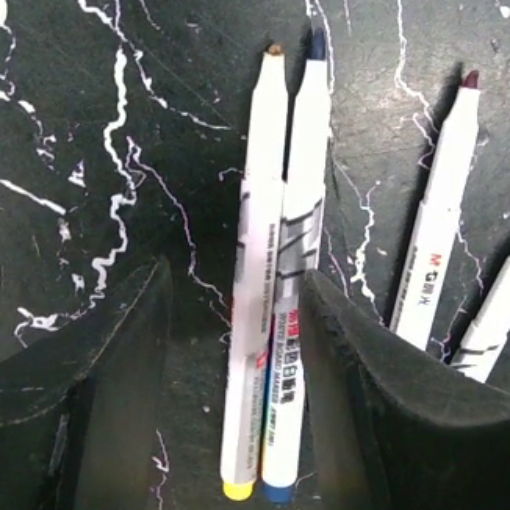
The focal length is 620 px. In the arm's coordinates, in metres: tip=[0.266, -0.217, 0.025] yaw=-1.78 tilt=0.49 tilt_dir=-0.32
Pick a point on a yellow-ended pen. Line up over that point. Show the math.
Yellow-ended pen: at (254, 241)
Spot straight below the gripper: (231, 271)
Error right in the image ≈ 0.006 m
Error up in the image ≈ 0.009 m
Image right, in the arm's axes = (cos(yaw), sin(yaw)) = (cos(-1.78), sin(-1.78)) = (-0.208, -0.978)
Image up, in the arm's axes = (-sin(yaw), cos(yaw)) = (0.978, -0.208)
Move = error right * image right + error up * image up = 0.006 * (-0.208, -0.978) + 0.009 * (0.978, -0.208) = (0.008, -0.008) m
New position = tip + move = (0.266, -0.217) + (0.008, -0.008) = (0.274, -0.225) m
Distance to move = sqrt(0.008^2 + (-0.008)^2) = 0.011 m
Lined up before moving (within 0.02 m)? 0.011 < 0.02, so yes
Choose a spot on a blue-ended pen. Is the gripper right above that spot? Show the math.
Blue-ended pen: at (298, 213)
Spot straight below the gripper: (231, 271)
Error right in the image ≈ 0.016 m
Error up in the image ≈ 0.016 m
Image right, in the arm's axes = (cos(yaw), sin(yaw)) = (cos(-1.78), sin(-1.78)) = (-0.208, -0.978)
Image up, in the arm's axes = (-sin(yaw), cos(yaw)) = (0.978, -0.208)
Move = error right * image right + error up * image up = 0.016 * (-0.208, -0.978) + 0.016 * (0.978, -0.208) = (0.012, -0.019) m
New position = tip + move = (0.266, -0.217) + (0.012, -0.019) = (0.278, -0.236) m
Distance to move = sqrt(0.012^2 + (-0.019)^2) = 0.022 m
Lined up (within 0.02 m)? 0.022 >= 0.02, so no
